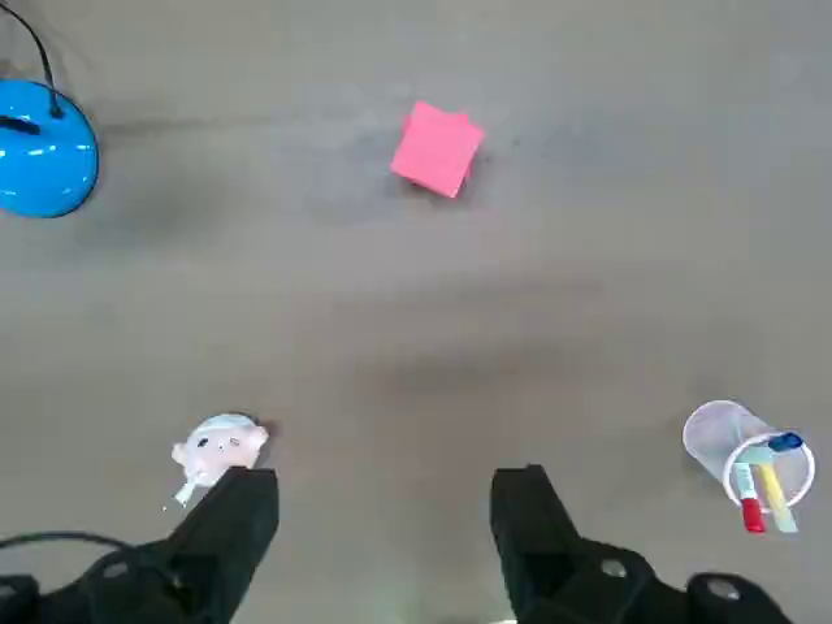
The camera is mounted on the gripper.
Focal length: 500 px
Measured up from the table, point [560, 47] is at 0.0 centimetres.
